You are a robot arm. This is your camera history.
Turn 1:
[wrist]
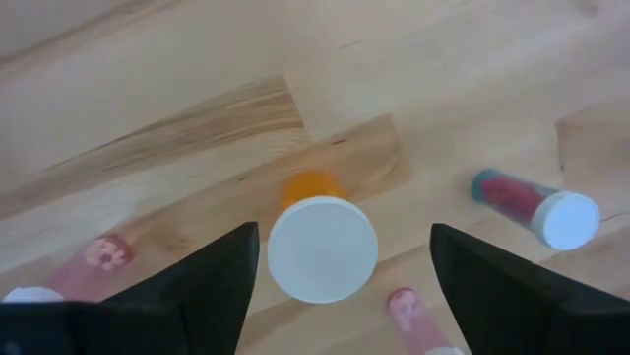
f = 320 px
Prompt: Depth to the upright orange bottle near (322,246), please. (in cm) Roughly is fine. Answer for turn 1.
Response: 12cm

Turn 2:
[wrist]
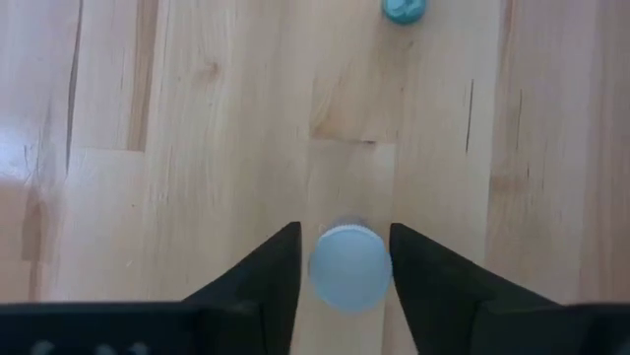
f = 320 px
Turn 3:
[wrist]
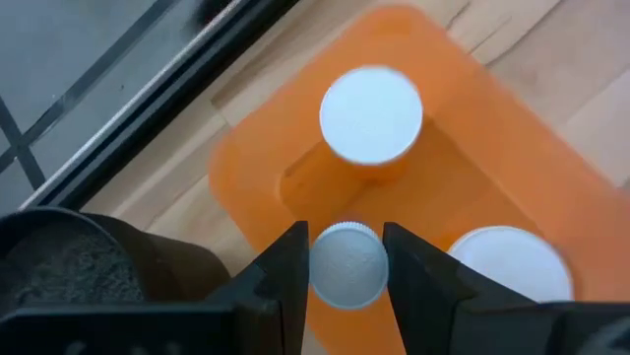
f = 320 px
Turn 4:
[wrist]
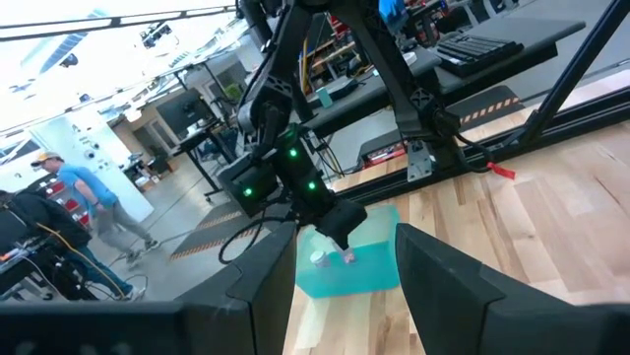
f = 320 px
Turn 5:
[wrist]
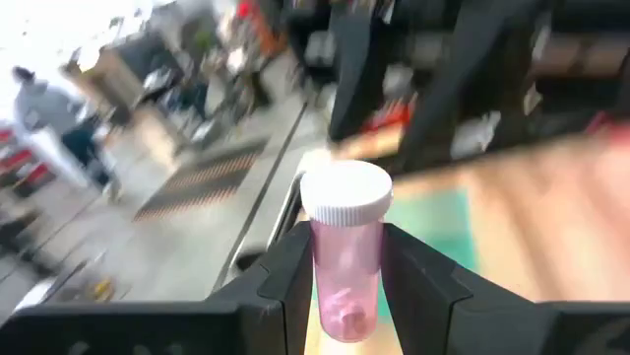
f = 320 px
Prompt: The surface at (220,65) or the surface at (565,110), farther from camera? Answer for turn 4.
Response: The surface at (220,65)

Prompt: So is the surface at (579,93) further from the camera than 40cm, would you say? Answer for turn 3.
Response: No

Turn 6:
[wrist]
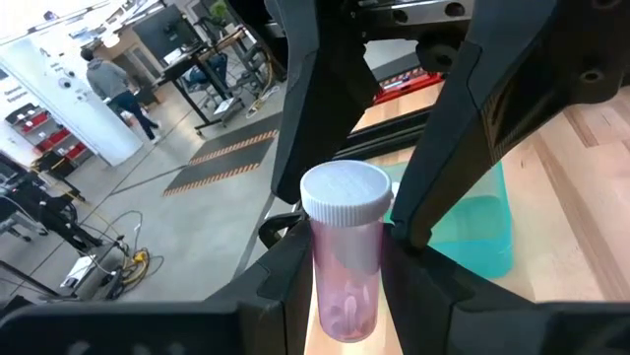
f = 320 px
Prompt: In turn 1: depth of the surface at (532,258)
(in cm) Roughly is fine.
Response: 21cm

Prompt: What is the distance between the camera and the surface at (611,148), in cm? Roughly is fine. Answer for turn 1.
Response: 20cm

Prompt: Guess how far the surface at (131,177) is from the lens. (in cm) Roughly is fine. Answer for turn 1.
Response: 17cm

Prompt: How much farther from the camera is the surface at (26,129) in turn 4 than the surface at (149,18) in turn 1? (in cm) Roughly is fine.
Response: 420cm

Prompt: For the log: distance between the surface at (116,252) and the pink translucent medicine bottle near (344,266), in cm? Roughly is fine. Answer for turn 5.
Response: 332cm

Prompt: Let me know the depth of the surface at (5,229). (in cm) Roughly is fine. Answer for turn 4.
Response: 245cm

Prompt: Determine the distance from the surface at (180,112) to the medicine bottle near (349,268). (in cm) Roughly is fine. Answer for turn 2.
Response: 12cm

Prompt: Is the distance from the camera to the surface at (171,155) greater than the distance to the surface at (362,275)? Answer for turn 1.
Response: Yes

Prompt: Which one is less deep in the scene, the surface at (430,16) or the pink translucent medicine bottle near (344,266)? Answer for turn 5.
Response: The pink translucent medicine bottle near (344,266)

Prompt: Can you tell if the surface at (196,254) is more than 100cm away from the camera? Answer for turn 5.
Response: Yes

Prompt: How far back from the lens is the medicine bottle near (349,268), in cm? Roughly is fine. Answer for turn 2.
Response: 10cm

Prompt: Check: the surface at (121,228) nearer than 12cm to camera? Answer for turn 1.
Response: No

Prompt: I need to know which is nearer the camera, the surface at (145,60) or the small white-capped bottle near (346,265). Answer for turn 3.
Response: The small white-capped bottle near (346,265)

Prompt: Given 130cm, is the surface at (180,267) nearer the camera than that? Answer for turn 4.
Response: No

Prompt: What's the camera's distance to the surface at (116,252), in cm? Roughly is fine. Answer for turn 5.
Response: 281cm

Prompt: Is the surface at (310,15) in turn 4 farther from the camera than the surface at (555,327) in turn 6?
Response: Yes

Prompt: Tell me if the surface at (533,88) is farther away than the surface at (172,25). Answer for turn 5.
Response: No

